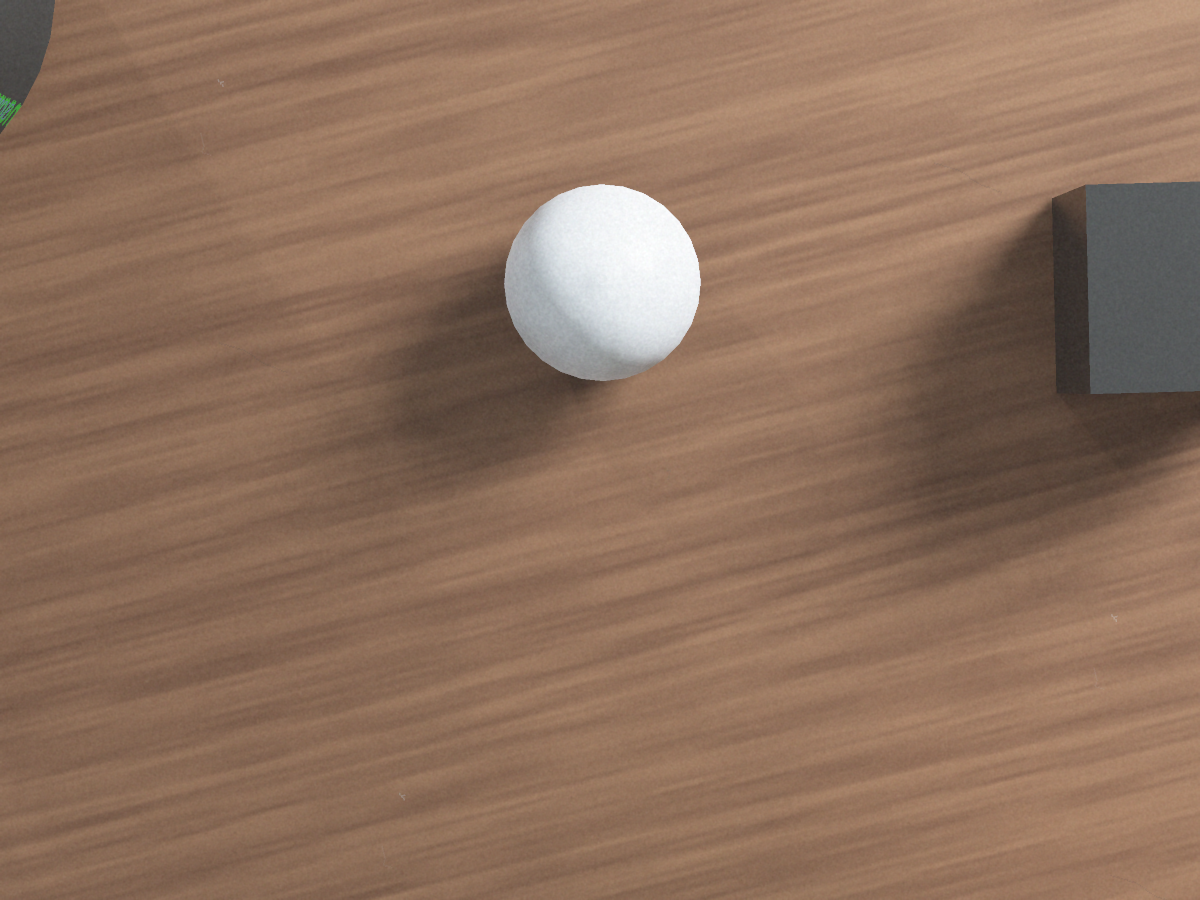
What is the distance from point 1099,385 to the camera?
54.9cm

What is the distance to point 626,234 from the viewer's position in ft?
1.81

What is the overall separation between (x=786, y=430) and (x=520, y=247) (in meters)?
0.07

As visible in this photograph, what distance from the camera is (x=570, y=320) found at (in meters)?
0.55

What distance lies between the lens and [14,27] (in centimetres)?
55.0

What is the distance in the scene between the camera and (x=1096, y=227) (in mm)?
548

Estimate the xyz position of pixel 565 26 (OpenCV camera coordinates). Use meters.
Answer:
(-0.007, -0.089, 0.588)

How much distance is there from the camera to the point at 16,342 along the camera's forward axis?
1.935ft

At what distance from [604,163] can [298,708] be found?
0.13 meters

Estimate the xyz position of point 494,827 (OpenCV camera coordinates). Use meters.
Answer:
(-0.022, 0.080, 0.592)

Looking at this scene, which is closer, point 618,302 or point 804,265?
point 618,302

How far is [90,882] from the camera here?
0.59 m

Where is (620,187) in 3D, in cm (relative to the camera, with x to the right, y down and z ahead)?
(0.4, -5.3, 56.5)

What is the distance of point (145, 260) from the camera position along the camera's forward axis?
58.9 centimetres

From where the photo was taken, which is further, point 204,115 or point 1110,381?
point 204,115

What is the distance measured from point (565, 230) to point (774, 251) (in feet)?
0.18

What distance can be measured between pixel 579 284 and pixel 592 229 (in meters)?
0.01

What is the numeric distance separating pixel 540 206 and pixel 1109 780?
0.17m

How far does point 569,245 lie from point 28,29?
11.7 cm

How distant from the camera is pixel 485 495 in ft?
1.94
